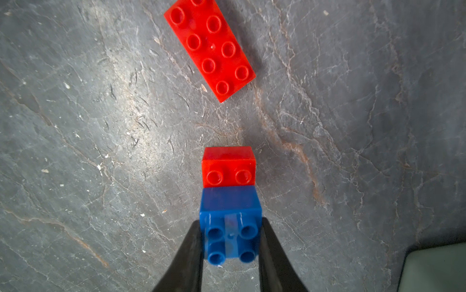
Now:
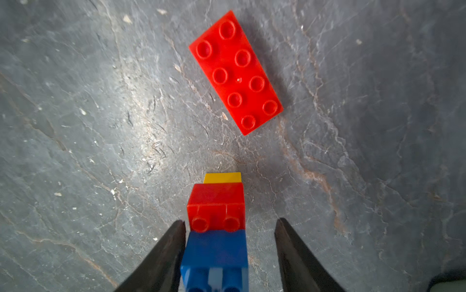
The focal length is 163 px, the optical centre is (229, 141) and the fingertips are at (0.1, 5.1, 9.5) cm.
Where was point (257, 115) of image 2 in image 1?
[230, 81]
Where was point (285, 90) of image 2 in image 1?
[259, 61]
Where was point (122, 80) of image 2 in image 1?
[104, 53]
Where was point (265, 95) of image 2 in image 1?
[237, 60]
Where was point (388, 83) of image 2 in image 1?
[355, 53]
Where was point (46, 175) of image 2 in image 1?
[32, 151]
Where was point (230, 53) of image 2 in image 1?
[202, 19]
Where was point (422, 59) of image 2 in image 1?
[384, 29]
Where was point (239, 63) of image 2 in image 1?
[210, 29]
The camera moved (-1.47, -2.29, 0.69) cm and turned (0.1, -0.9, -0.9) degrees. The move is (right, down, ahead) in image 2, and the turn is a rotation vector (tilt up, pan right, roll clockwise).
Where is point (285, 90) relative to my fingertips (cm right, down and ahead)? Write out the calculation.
In image 1: (259, 61)
Lens distortion: small
With the camera's turn undone = (259, 61) rotated by (-0.1, 0.9, 0.9) degrees = (263, 62)
Shift in y = 62 - 90 = -28 px
Pixels from centre = 62 - 141 = -79 px
Depth = (focal length * move down - pixels from centre * move ahead) / shift = (163 * (-2.29) - (-79) * 0.69) / (-28) = (-373.27 - (-54.51)) / (-28) = -318.76 / (-28) = 11.4 cm
Right of the camera: about 3.9 cm
Down from the camera: about -3.3 cm
Offset = (right, down, depth) - fingertips = (3.9, -3.3, 11.4) - (0.1, 5.1, 9.5) = (3.8, -8.4, 1.9) cm
If I closed now, would that point be between the fingertips? no
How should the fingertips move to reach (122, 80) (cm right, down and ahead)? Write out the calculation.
In image 1: (104, 53)
Lens distortion: small, but non-square pixels can throw off triangulation
Depth by eye: about 12.2 cm
Right of the camera: about -8.0 cm
Down from the camera: about -4.2 cm
Offset = (right, down, depth) - fingertips = (-8.0, -4.2, 12.2) - (0.1, 5.1, 9.5) = (-8.1, -9.3, 2.7) cm
If I closed now, would that point be between the fingertips? no
